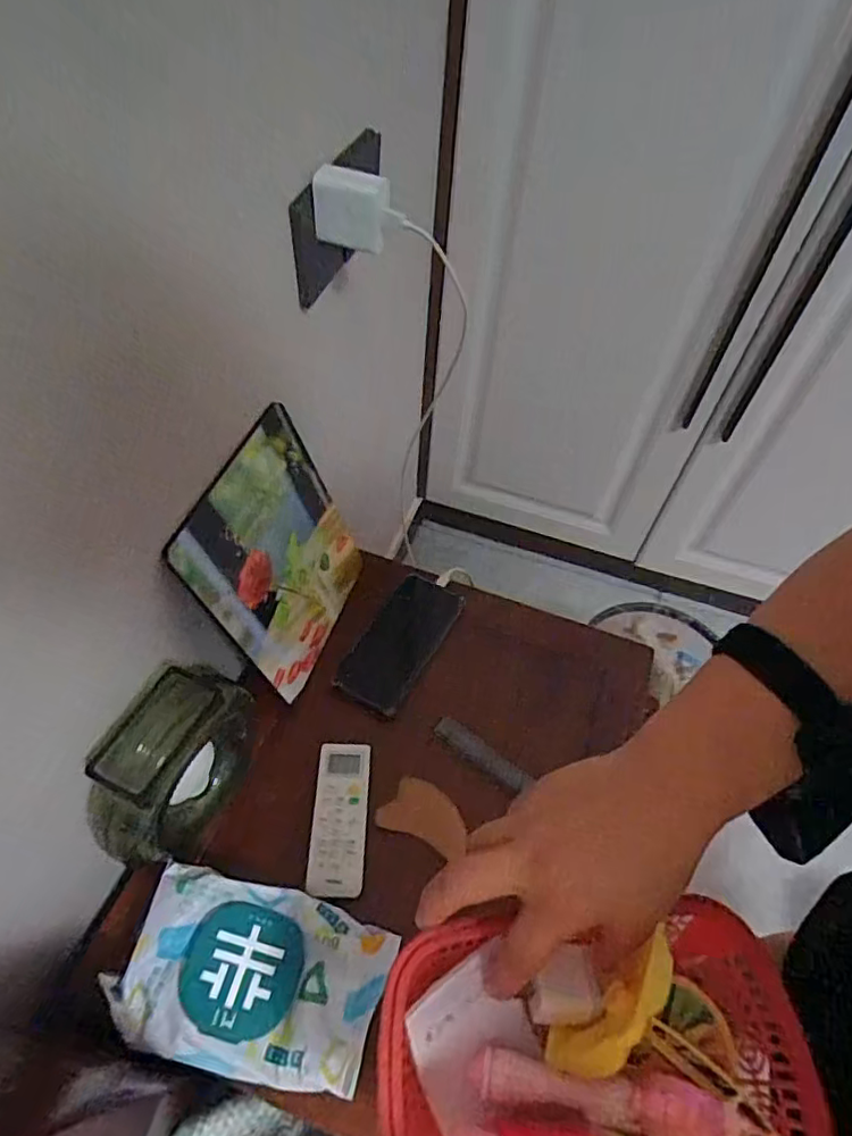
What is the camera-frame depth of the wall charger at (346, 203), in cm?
55.5
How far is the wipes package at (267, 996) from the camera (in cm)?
49.0
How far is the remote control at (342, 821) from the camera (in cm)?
59.2
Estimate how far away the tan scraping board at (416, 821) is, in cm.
60.4
